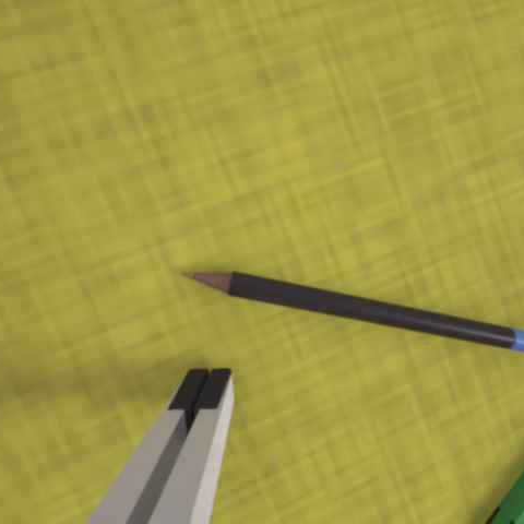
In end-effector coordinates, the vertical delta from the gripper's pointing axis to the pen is 0.9 in up.
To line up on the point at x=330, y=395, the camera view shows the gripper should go down.
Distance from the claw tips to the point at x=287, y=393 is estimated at 1.1 in.
